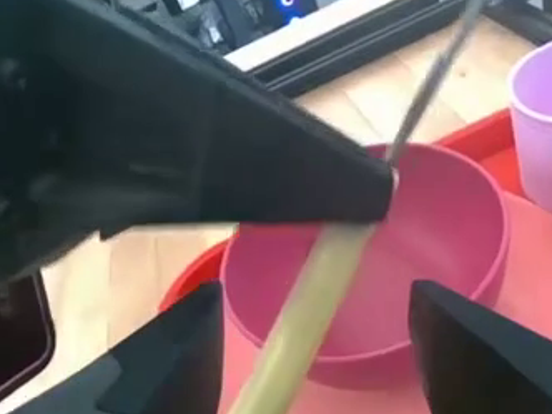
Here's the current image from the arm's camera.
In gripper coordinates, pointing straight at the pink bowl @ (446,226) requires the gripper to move down.
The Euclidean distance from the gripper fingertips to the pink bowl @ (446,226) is 8.3 inches.
